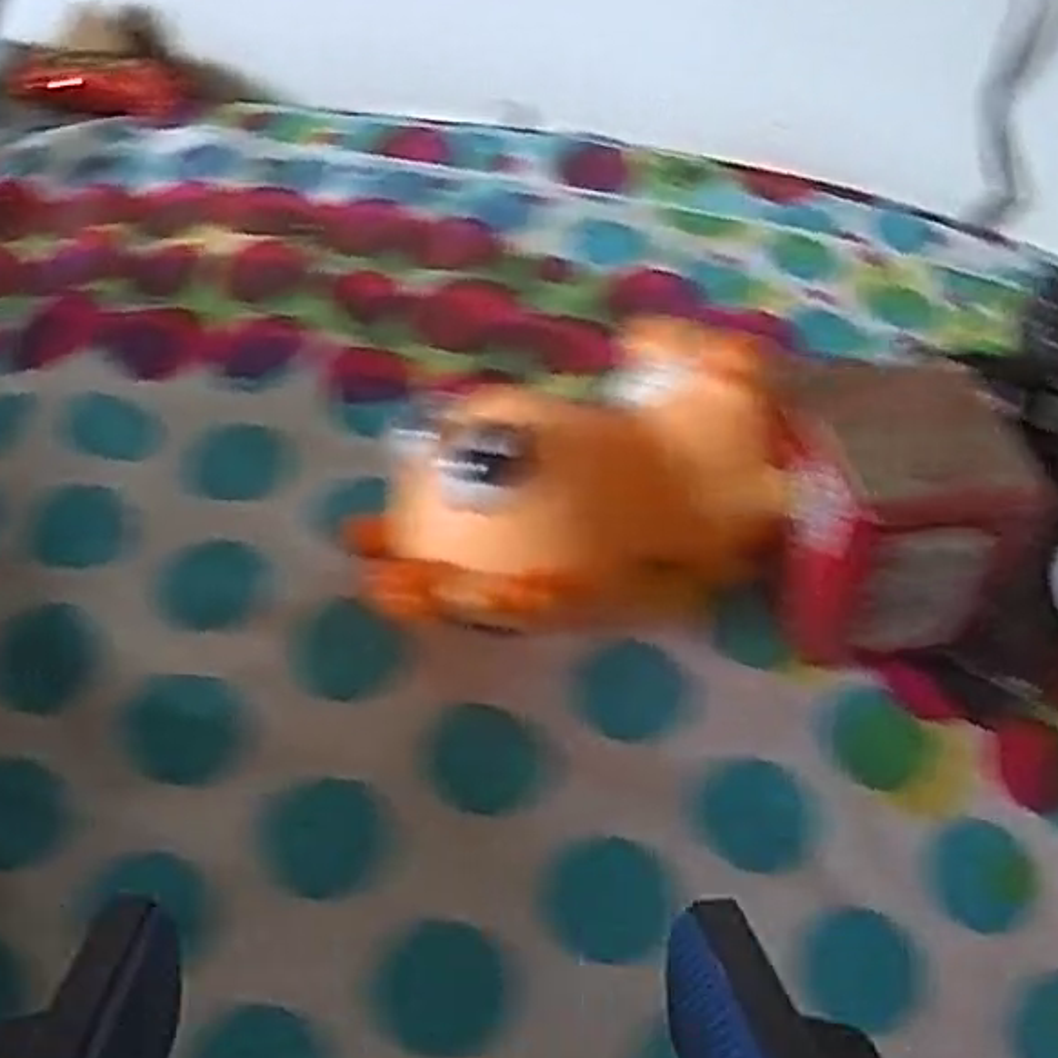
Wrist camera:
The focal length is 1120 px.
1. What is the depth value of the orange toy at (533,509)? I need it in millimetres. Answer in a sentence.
The orange toy at (533,509) appears at a camera distance of 189 millimetres.
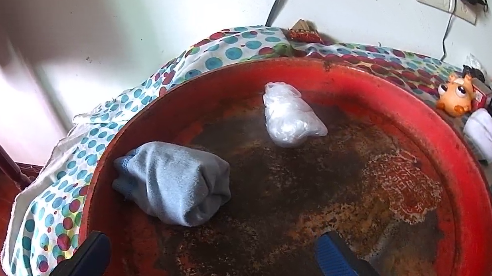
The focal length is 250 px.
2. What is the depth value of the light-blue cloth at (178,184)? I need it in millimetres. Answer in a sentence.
The light-blue cloth at (178,184) appears at a camera distance of 147 millimetres.
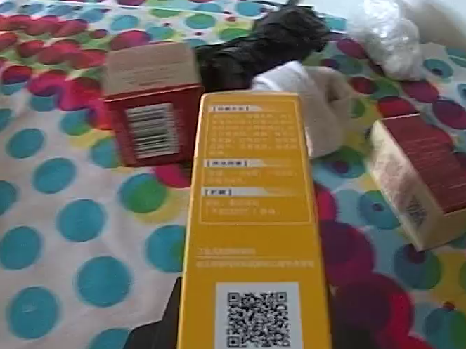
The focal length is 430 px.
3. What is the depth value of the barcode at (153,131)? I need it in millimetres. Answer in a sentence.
The barcode at (153,131) appears at a camera distance of 198 millimetres.
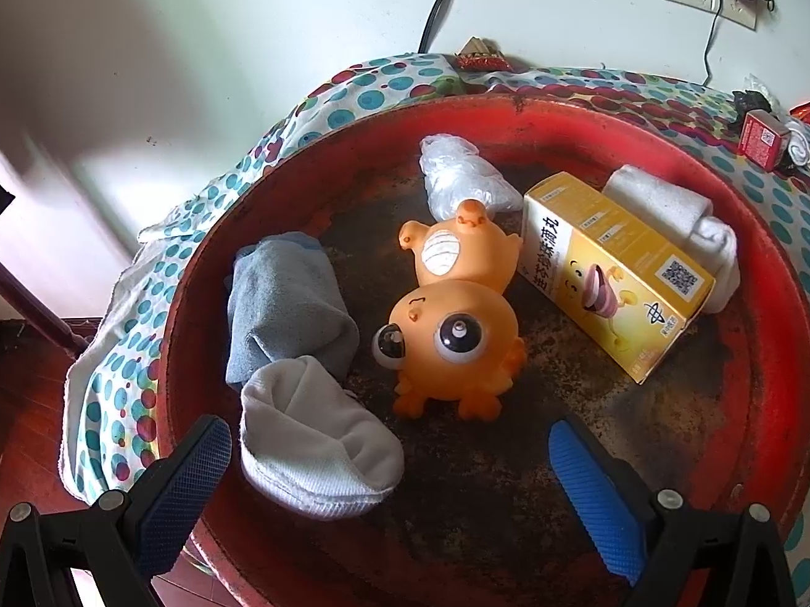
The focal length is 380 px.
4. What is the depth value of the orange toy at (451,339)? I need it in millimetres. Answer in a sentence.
The orange toy at (451,339) appears at a camera distance of 120 millimetres.
